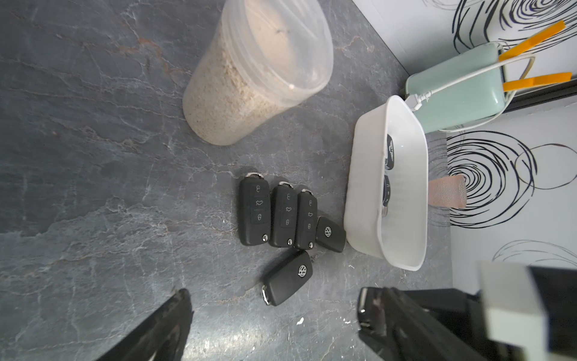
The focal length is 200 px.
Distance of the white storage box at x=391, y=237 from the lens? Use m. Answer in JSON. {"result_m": 0.385}
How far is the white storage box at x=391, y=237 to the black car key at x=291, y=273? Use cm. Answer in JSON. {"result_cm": 25.3}
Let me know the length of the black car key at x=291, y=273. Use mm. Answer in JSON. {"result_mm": 67}
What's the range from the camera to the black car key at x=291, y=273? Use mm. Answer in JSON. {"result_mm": 224}
